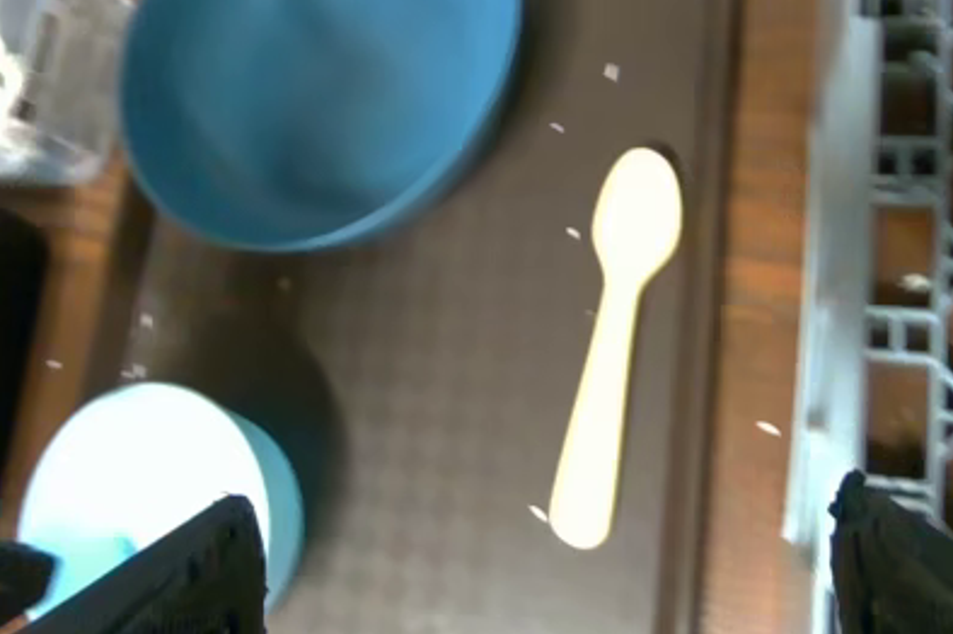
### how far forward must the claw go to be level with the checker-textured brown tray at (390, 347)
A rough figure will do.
23 cm

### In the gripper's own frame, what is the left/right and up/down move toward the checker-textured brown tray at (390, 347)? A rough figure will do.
left by 7 cm, down by 11 cm

